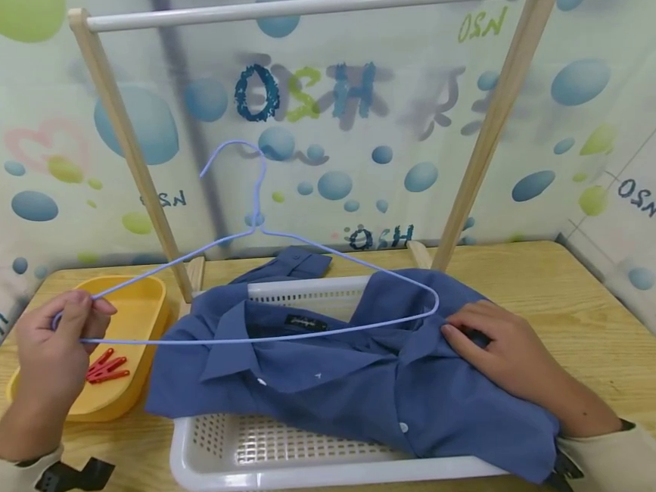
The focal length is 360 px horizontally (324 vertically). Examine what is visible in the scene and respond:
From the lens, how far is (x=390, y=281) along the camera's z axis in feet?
1.68

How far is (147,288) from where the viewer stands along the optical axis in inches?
21.42

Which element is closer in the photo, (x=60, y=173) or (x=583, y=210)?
(x=60, y=173)

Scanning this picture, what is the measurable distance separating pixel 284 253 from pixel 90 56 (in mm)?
456

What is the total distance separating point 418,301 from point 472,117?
32.7cm

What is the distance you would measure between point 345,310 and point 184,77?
410 millimetres

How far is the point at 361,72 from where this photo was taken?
504mm

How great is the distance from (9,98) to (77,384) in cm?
44.1

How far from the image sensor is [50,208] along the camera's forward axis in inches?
21.99

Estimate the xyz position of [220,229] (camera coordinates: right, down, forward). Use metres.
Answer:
(-0.195, -0.034, 0.634)

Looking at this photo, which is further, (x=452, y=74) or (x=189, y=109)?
(x=452, y=74)

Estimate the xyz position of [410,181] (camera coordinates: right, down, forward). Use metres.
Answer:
(0.141, -0.125, 0.647)

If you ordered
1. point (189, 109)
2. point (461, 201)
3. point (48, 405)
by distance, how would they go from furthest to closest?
point (461, 201), point (189, 109), point (48, 405)

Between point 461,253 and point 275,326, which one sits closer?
point 275,326

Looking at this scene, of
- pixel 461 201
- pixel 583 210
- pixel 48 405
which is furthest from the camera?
pixel 583 210

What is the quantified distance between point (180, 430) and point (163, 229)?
0.902ft

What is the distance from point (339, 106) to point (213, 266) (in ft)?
1.26

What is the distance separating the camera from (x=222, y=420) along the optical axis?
42.7cm

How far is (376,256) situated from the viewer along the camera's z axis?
0.74 meters

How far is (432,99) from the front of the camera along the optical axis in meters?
0.54

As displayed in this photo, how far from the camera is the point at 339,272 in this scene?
0.67 m

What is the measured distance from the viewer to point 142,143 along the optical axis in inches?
19.83

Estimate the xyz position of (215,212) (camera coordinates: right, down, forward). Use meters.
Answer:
(-0.196, -0.065, 0.611)
